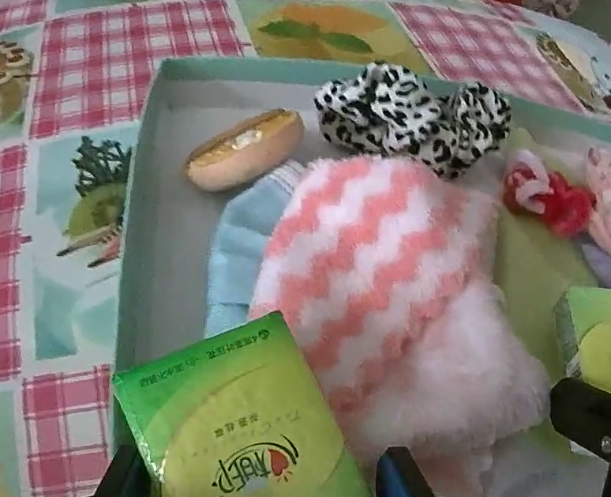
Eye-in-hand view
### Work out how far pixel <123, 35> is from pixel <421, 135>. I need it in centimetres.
20 centimetres

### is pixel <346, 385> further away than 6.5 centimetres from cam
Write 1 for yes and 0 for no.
1

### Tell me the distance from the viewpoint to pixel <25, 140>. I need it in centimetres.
21 centimetres

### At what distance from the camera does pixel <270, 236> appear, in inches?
6 inches

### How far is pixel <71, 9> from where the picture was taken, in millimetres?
277 millimetres

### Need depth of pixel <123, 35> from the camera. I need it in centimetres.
27 centimetres

